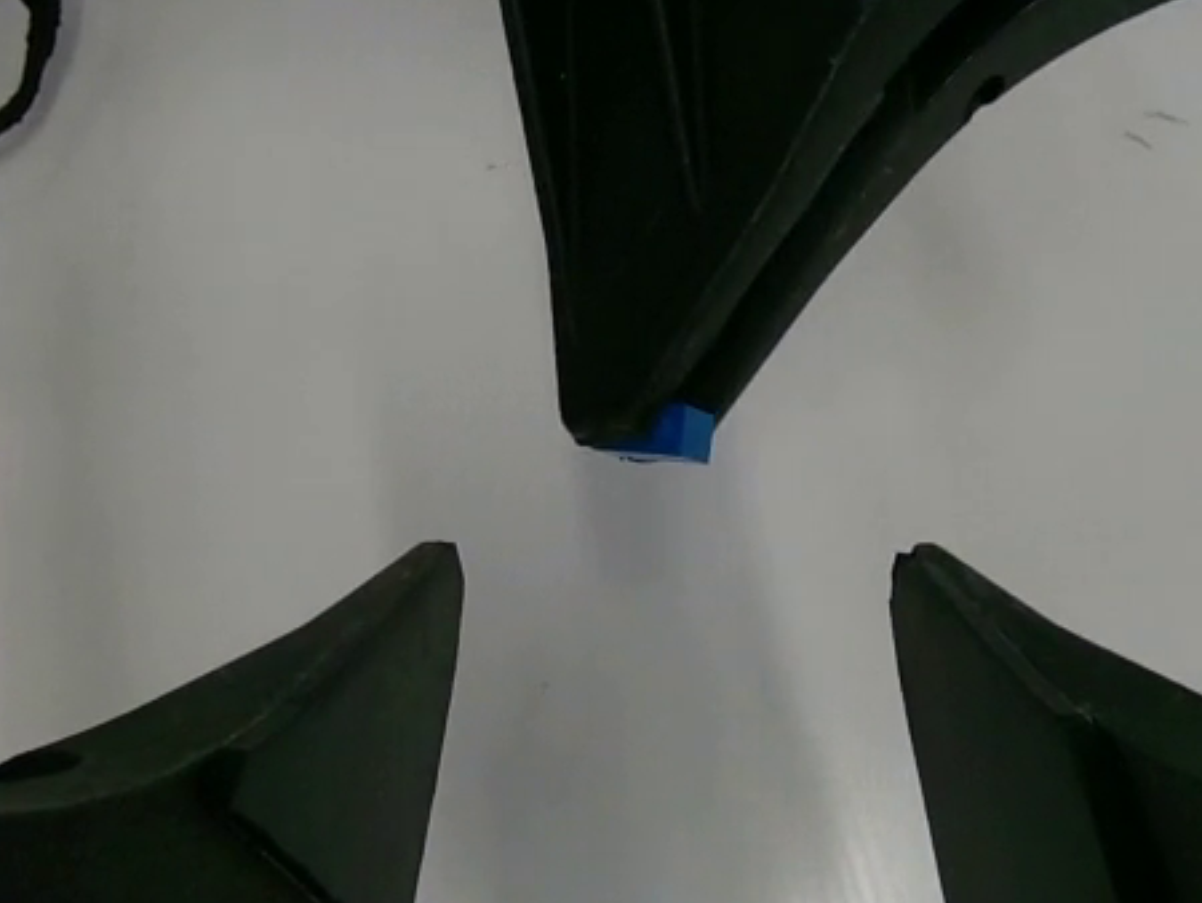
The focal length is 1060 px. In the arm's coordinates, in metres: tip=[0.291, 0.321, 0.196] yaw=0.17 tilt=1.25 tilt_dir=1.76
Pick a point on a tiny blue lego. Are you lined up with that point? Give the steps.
Tiny blue lego: at (682, 439)
Going straight down, the gripper lands at: (703, 743)
Gap right in the image ≈ 0.001 m
Gap up in the image ≈ 0.022 m
Image right, in the arm's axes = (cos(yaw), sin(yaw)) = (cos(0.17), sin(0.17)) = (0.986, 0.169)
Image up, in the arm's axes = (-sin(yaw), cos(yaw)) = (-0.169, 0.986)
Move = gap right · image right + gap up · image up = 0.001 · (0.986, 0.169) + 0.022 · (-0.169, 0.986) = (-0.003, 0.022) m
New position = tip + move = (0.291, 0.321) + (-0.003, 0.022) = (0.288, 0.343) m
Distance to move = √((-0.003)² + 0.022²) = 0.022 m
Lined up (within 0.02 m)? 0.022 ≥ 0.02, so no
